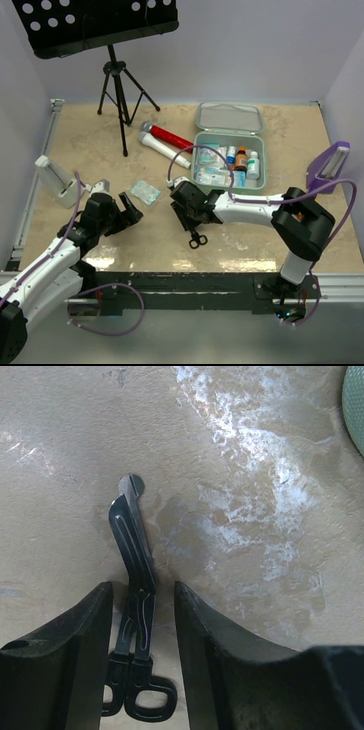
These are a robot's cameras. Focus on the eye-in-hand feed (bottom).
**Question:** Tell me the gap between the fingertips and the scissors at (138, 564).
1. 30 mm 2. 14 mm
**Answer:** 2.

